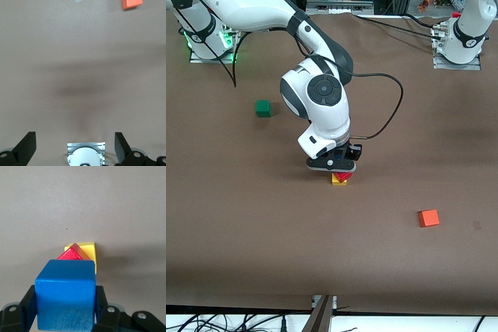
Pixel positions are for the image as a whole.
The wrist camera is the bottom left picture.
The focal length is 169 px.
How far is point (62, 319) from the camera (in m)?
0.14
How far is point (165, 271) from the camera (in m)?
0.31
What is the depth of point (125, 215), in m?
0.31
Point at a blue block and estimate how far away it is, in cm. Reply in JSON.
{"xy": [65, 296], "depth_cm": 13.4}
